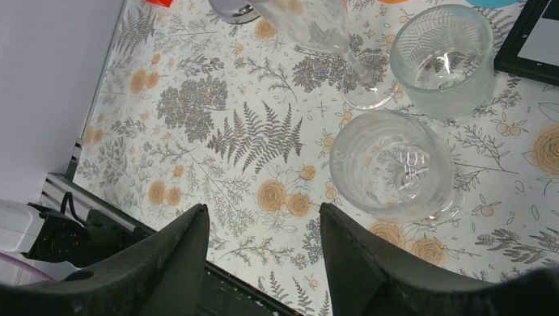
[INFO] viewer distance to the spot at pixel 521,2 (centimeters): 33.7
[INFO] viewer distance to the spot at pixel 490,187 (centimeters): 32.1
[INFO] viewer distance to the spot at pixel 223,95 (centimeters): 51.2
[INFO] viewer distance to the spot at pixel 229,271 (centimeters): 44.9
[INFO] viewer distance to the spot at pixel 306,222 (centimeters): 40.7
